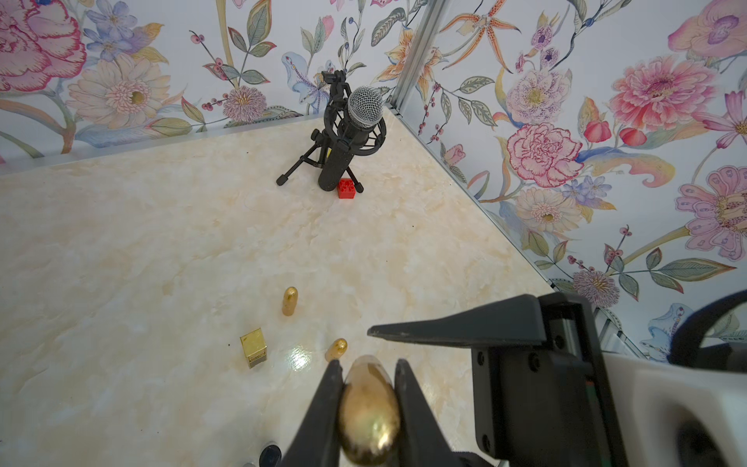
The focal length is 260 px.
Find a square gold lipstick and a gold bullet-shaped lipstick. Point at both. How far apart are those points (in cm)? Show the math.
Square gold lipstick: at (253, 347), depth ≈ 29.3 cm
Gold bullet-shaped lipstick: at (370, 409), depth ≈ 7.1 cm
Difference across the image ≈ 15.3 cm
Depth difference = 29.3 − 7.1 = 22.2 cm
Straight-line distance = √(difference across the image² + depth difference²) = √(15.3² + 22.2²) = 27.0 cm
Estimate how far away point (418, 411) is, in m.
0.069
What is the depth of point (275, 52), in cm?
52.4
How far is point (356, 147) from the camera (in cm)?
39.1
